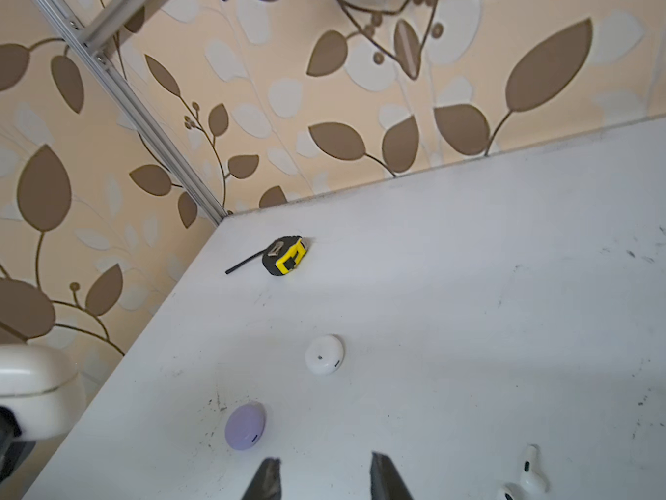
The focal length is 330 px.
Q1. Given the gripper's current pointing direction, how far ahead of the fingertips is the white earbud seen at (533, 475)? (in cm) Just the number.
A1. 10.3

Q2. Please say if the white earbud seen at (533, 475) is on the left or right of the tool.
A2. right

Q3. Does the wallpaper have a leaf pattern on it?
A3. Yes, it has brown leaves.

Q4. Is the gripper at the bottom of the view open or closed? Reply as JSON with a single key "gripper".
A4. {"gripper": "open"}

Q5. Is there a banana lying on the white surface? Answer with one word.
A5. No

